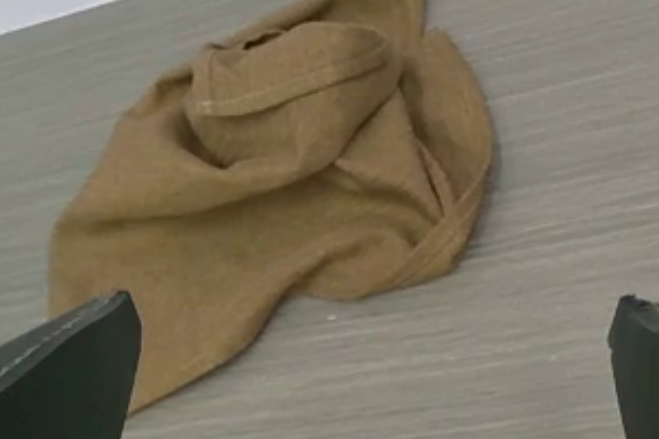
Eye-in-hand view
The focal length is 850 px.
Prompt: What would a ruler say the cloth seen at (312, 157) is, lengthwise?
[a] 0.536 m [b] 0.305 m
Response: b

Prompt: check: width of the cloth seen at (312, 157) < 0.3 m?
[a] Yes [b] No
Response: a

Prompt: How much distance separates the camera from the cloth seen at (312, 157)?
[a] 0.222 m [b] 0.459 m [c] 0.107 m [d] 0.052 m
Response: b

